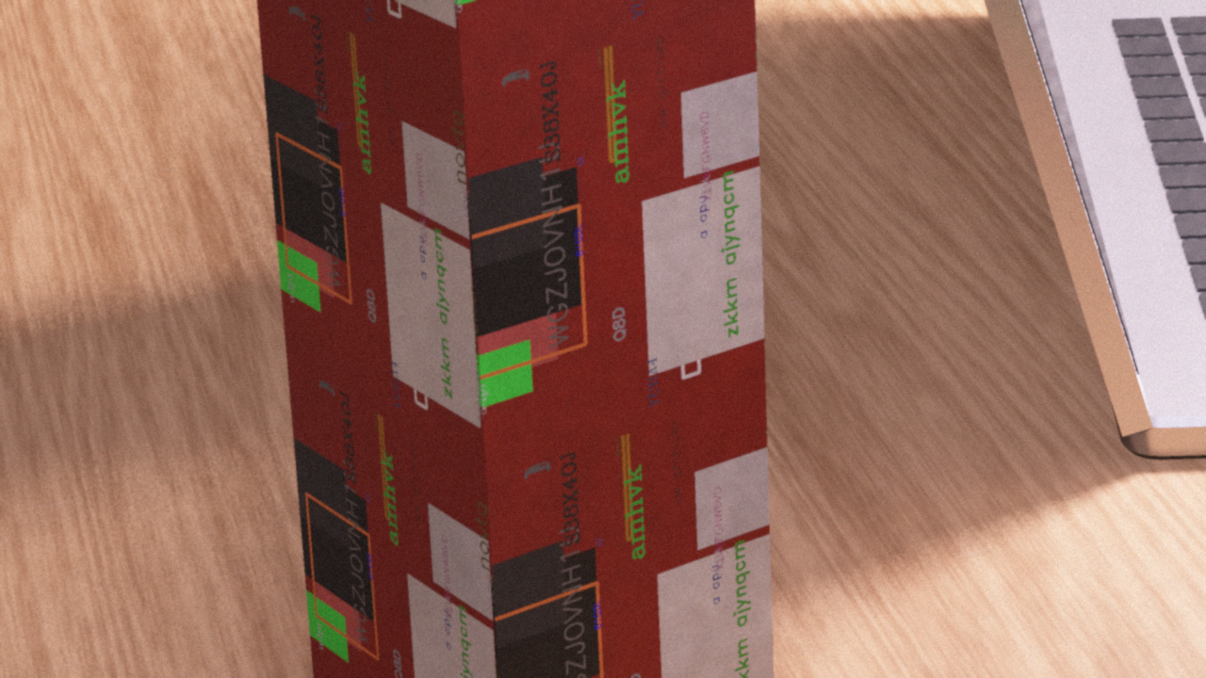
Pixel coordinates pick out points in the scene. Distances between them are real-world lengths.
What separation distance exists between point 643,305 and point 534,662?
0.243 feet

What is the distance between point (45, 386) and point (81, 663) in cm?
16.2

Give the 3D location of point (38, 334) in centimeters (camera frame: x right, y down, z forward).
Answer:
(-15.9, -0.1, 105.8)

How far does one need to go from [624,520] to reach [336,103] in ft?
0.325

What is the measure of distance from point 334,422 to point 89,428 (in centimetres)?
24.9

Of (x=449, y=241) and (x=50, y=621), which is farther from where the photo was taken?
(x=50, y=621)

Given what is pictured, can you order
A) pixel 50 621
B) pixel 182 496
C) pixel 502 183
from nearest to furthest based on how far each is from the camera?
1. pixel 502 183
2. pixel 50 621
3. pixel 182 496

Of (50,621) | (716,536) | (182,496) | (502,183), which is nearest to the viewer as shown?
(502,183)

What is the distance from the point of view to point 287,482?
0.963 meters

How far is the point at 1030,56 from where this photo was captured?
909 millimetres

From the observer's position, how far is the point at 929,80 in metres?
1.217

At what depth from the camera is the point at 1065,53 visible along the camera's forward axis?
47.26 inches

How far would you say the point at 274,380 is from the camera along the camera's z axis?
40.23 inches

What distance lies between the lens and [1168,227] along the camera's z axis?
1.063 meters

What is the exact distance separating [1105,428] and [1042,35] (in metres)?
0.144

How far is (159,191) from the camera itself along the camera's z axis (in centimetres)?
115.6

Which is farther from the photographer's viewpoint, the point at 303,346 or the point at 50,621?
the point at 50,621

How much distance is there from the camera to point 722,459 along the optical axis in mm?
749

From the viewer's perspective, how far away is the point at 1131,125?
3.735 ft

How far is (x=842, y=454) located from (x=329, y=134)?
268 millimetres

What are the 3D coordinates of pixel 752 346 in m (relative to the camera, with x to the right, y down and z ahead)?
(0.030, 0.001, 0.745)

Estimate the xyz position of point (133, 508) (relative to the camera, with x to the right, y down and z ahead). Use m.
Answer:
(-0.119, 0.043, 0.953)
